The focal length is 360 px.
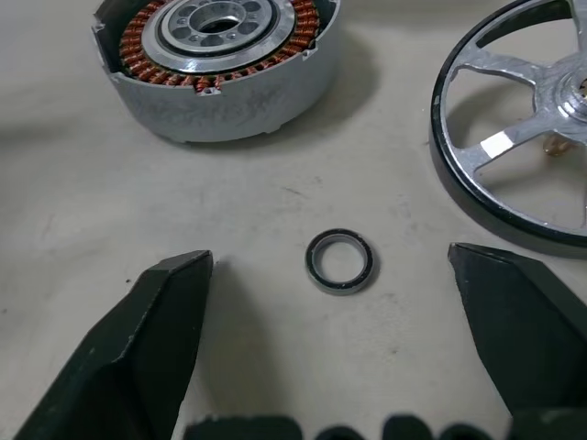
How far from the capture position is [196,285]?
8.6 centimetres

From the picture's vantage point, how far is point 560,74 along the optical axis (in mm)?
99

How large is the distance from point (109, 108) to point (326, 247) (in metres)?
0.107

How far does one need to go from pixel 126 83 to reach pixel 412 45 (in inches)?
4.42

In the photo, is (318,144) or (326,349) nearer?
(326,349)

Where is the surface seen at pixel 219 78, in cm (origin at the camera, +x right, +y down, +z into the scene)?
(-2.3, -4.7, 11.7)

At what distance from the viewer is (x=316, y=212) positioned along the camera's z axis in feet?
0.376

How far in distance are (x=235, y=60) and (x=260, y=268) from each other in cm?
6.9

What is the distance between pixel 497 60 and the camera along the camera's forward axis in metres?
0.106

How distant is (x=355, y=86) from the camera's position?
5.51 inches

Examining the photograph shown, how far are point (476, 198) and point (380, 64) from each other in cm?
7.5

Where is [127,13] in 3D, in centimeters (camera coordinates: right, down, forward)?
(-6.5, -8.4, 14.3)

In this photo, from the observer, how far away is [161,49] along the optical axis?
12.6 cm

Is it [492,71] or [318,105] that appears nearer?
[492,71]

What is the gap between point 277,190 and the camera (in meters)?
0.120

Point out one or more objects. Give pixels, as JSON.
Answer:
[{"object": "tiny ring", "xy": [340, 260]}]

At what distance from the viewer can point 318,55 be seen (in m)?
0.116
